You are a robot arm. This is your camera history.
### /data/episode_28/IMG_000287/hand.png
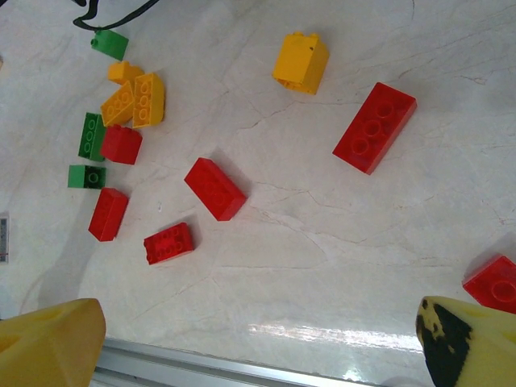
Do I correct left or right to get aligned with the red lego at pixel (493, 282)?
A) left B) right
B
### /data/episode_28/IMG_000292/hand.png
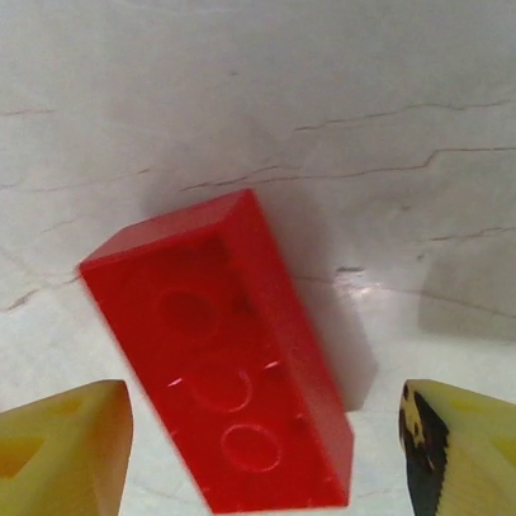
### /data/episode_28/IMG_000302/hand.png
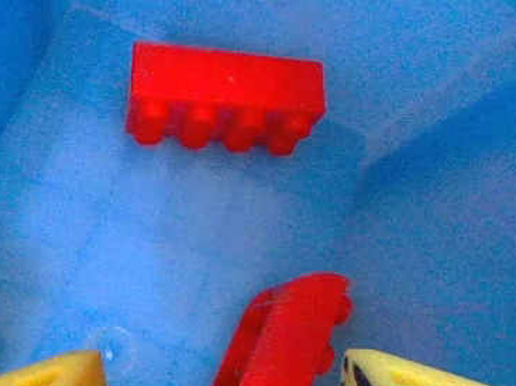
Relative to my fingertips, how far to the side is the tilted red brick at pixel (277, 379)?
0.016 metres to the right
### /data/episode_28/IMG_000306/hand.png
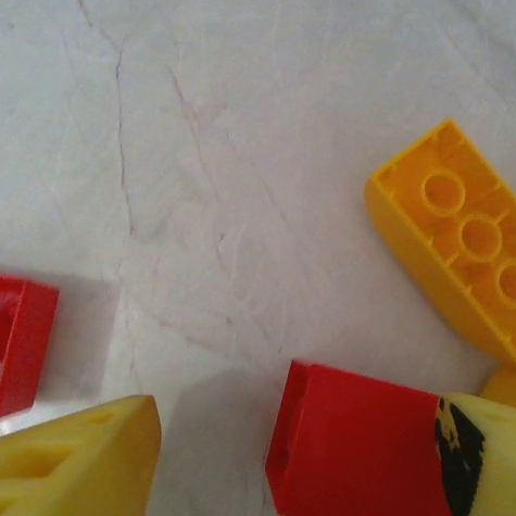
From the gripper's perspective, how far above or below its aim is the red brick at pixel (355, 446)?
0.003 metres down
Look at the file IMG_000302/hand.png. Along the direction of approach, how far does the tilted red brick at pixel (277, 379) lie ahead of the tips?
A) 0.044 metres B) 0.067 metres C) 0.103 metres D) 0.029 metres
A
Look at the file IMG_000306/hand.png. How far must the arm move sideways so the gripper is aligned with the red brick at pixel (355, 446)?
0.012 metres to the right
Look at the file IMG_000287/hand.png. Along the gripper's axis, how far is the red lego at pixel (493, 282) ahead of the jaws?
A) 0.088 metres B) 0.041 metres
A
